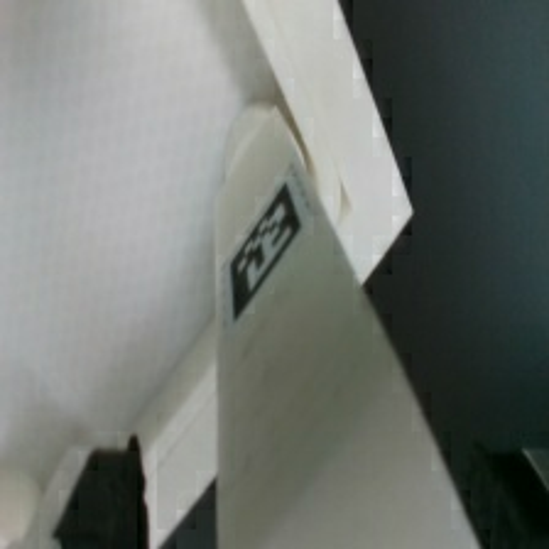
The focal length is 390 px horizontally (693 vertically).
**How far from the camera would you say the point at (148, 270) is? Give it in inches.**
7

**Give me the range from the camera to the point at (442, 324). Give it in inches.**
9

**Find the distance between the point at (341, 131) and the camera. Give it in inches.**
6

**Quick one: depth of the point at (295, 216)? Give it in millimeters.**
93

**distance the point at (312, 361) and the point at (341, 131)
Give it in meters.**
0.10

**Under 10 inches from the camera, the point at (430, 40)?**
Yep

